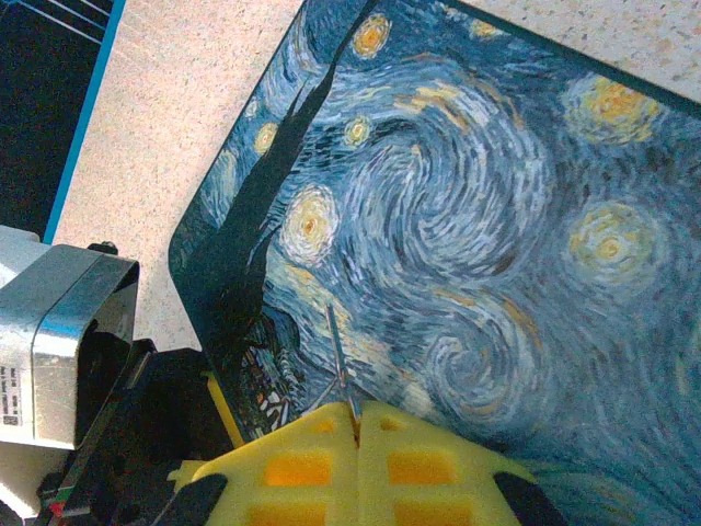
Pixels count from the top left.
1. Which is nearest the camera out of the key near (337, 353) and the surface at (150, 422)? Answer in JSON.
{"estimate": "key near (337, 353)"}
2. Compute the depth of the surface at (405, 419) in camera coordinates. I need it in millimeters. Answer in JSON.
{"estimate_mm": 82}
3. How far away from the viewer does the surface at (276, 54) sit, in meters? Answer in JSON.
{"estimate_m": 0.146}
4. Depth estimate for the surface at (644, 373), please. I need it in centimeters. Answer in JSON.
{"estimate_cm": 6.8}
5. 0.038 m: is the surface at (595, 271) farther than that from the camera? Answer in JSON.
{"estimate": true}
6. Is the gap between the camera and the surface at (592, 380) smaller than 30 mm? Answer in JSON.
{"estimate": false}
